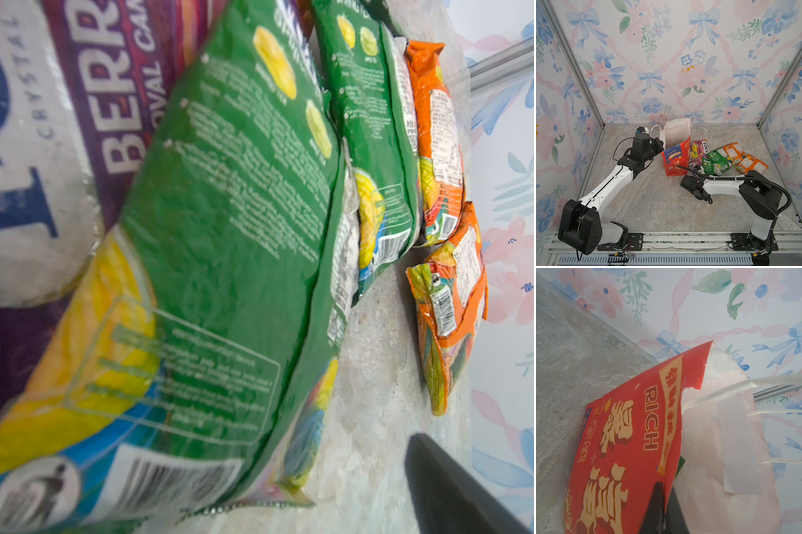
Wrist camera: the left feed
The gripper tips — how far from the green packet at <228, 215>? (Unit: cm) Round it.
My estimate: 7 cm.
